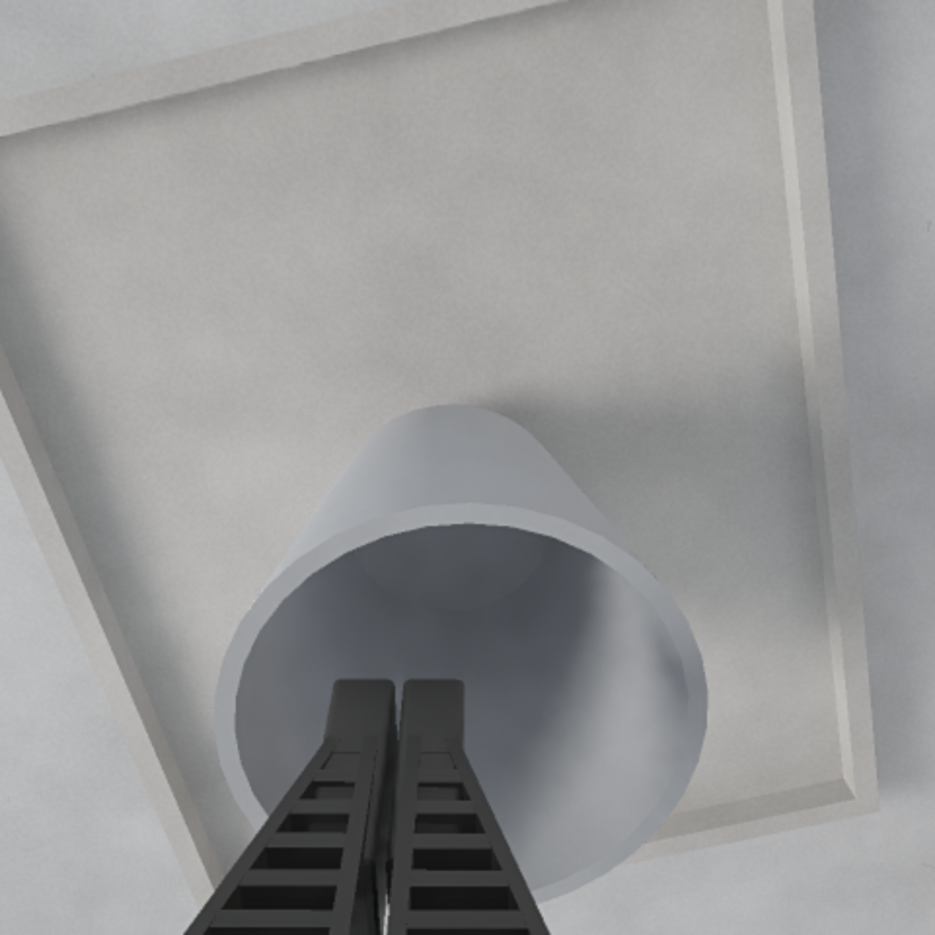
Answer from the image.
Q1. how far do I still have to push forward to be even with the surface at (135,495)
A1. ~8.1 cm

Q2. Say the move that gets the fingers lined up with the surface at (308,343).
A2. 2.5 cm to the left and 2.1 cm up

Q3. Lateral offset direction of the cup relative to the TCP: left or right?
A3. right

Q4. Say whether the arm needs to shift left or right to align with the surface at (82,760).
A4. left

